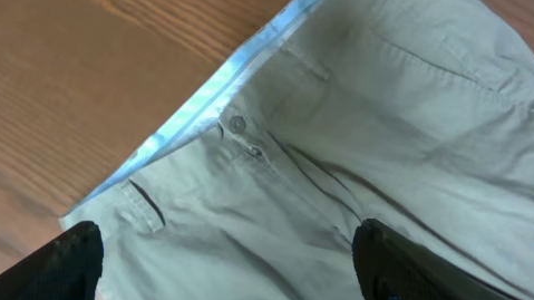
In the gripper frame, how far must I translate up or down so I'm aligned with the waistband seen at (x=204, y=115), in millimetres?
down 82
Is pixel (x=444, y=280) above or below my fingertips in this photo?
below
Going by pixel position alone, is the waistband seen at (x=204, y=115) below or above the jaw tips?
above
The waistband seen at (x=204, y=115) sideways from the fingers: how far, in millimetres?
left 23
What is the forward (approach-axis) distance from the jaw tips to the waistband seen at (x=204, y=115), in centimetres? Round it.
23
